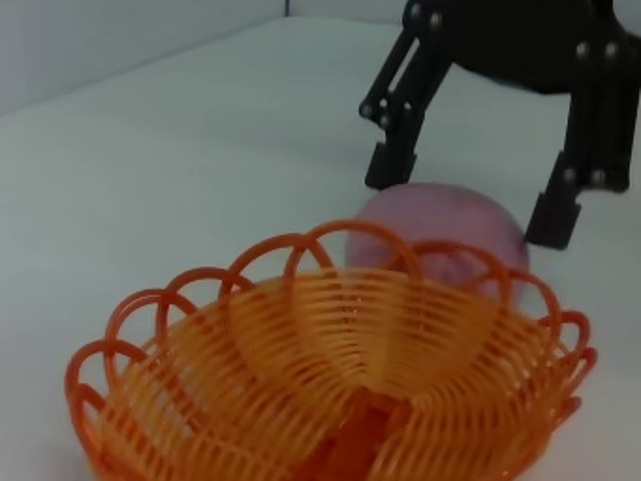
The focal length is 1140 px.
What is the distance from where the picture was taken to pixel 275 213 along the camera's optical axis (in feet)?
1.647

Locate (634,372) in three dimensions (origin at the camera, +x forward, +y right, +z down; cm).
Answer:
(39.5, 10.3, 4.4)

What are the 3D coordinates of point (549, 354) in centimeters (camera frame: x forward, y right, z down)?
(34.0, 6.6, 3.3)

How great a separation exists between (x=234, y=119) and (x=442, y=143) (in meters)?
0.114

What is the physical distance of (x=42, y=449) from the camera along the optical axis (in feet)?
1.103

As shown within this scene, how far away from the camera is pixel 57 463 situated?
0.331m

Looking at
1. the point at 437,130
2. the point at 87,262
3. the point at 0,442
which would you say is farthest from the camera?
the point at 437,130

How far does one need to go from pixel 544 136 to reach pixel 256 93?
0.546ft

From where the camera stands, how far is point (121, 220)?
1.606 feet

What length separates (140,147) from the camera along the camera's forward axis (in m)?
0.576

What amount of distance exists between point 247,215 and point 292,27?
0.362 meters

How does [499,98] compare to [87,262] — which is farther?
[499,98]

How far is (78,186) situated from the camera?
1.719ft

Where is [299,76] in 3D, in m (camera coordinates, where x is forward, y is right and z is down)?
(0.708, -0.013, -0.102)

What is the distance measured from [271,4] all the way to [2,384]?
522 millimetres

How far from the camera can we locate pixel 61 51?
63.4cm

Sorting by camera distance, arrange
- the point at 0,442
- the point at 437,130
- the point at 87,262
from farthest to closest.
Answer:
the point at 437,130 → the point at 87,262 → the point at 0,442

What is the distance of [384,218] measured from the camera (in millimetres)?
391

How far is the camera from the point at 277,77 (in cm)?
70.2

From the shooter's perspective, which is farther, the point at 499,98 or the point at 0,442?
the point at 499,98

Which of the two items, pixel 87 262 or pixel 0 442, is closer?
pixel 0 442

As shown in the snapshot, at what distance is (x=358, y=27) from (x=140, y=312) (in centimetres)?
47.2

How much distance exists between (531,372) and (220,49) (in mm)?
471
